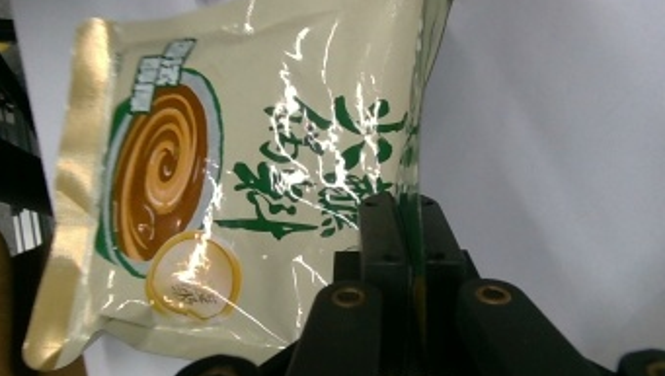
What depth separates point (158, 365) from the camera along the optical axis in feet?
0.48

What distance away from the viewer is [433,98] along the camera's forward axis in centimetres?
13.0

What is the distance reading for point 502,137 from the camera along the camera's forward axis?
0.394 ft

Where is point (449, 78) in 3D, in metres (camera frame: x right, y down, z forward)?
(0.036, -0.034, 0.129)

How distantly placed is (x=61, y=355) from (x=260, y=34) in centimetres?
12.7

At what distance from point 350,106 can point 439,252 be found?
0.07 metres

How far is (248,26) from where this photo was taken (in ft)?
0.53

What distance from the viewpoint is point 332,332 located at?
61mm

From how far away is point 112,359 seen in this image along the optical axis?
155mm

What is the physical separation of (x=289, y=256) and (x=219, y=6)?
0.336 feet

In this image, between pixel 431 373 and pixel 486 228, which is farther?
pixel 486 228

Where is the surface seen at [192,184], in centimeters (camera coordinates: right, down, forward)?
(-4.3, -0.1, 13.6)

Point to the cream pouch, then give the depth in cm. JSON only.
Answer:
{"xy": [242, 168], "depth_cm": 13.4}

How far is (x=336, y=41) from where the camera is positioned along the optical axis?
14.6 cm

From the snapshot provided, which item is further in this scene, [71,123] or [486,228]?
[71,123]

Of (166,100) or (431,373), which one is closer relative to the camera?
(431,373)

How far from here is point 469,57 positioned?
0.422ft
